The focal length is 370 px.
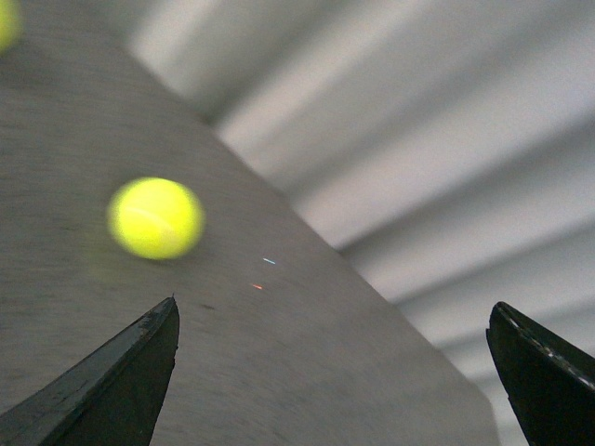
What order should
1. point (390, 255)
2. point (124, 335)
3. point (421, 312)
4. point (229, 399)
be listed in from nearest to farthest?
1. point (124, 335)
2. point (229, 399)
3. point (390, 255)
4. point (421, 312)

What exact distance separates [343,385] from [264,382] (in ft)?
0.449

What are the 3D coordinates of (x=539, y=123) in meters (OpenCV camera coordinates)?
(0.280, -0.121, 0.424)

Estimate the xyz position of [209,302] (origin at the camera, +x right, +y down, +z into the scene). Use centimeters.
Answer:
(-9.0, 7.6, 37.6)

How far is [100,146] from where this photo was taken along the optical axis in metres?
0.367

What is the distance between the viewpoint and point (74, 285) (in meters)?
0.286

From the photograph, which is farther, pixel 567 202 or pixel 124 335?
pixel 567 202

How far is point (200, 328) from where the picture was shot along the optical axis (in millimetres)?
353

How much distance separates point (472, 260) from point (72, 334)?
0.526m

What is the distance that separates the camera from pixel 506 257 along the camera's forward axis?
555 millimetres

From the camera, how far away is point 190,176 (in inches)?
17.68

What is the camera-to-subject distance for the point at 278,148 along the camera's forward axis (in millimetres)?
488

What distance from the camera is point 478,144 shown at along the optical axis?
44.6 centimetres

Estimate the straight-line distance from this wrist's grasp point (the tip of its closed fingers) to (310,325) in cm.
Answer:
39.5

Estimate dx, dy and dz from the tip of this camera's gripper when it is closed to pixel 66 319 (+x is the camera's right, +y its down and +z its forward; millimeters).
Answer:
(-179, 45, 170)

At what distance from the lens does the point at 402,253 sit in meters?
0.575

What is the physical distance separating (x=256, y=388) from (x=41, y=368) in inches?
7.45

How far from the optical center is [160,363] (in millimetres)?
90

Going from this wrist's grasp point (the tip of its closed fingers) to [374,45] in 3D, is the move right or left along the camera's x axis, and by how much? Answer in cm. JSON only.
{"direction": "right", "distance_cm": 7.2}

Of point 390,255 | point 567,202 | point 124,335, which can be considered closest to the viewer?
point 124,335

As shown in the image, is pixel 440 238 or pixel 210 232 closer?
pixel 210 232

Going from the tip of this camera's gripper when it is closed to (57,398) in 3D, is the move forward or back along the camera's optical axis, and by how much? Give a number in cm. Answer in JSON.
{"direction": "back", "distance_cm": 3.5}

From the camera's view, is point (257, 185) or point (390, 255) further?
point (390, 255)

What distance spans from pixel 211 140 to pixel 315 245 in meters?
0.223

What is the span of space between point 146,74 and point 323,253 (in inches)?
13.88

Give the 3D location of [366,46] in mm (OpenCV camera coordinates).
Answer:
(72, -190, 387)

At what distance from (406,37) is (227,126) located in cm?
23.5
